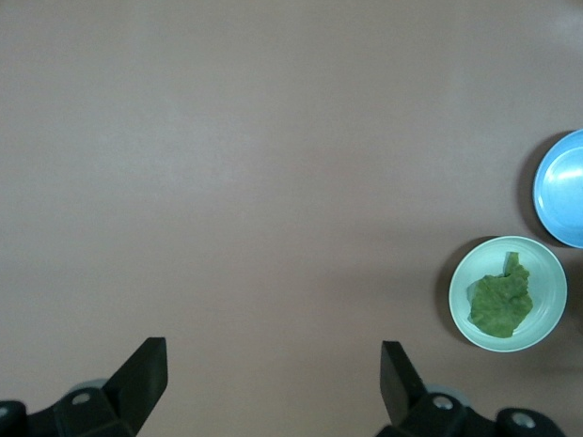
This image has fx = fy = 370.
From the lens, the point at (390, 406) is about 132 mm away.
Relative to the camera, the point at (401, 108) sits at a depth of 594 mm.
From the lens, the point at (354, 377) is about 636 mm away.
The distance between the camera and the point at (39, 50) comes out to 584 mm.
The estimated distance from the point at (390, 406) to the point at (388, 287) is 510 mm.
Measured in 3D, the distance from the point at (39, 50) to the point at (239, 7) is 326 mm.
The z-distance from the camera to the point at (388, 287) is 622 mm.
